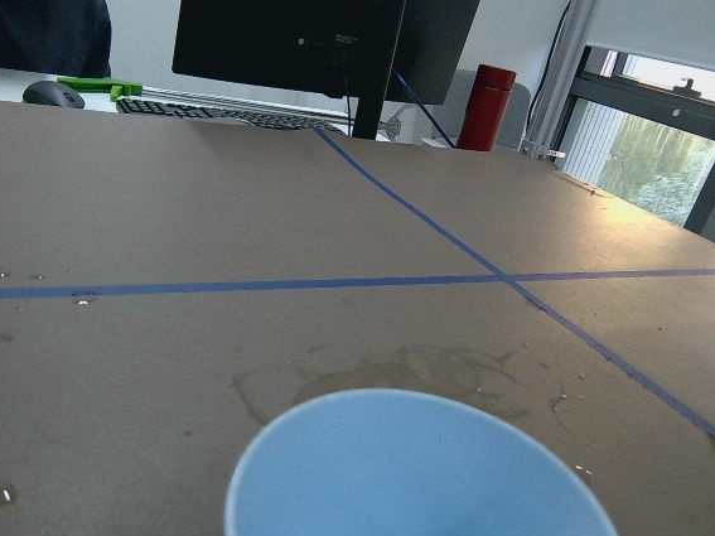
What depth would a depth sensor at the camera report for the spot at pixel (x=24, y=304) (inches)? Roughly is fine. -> 11 inches
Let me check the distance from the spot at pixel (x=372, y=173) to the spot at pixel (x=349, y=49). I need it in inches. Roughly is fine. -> 13 inches
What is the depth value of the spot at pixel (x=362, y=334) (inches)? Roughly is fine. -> 13 inches
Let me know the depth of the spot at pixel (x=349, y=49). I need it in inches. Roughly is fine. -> 35 inches
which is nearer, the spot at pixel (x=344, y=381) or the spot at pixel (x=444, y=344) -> The spot at pixel (x=344, y=381)
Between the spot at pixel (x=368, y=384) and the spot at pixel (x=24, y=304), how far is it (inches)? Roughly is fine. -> 7 inches
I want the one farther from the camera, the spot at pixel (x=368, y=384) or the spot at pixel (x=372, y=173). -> The spot at pixel (x=372, y=173)
